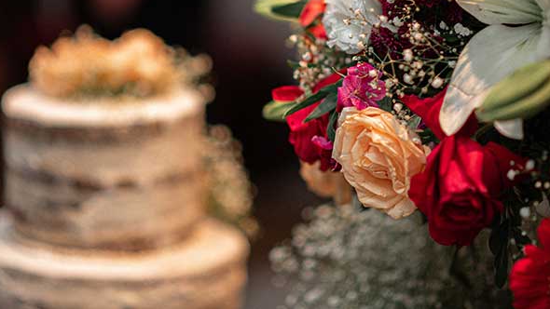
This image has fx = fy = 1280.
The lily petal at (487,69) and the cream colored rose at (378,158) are 83 millimeters apart.
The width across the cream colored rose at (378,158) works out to 48 millimeters.
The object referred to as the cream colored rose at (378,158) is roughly 70 millimeters long.
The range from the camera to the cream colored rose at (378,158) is 746 millimeters.
